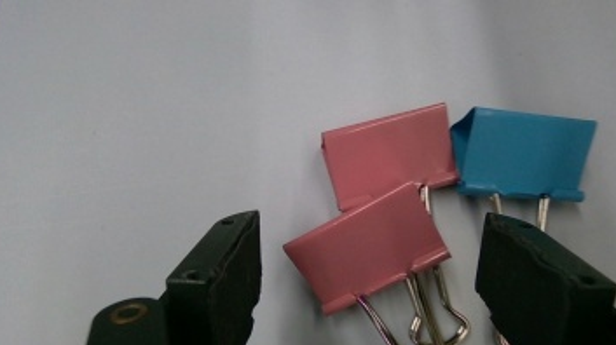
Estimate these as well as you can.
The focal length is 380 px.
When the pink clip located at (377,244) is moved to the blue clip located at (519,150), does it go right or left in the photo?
Right
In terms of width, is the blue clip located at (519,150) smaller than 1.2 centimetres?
No
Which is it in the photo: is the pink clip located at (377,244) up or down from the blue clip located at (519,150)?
Down
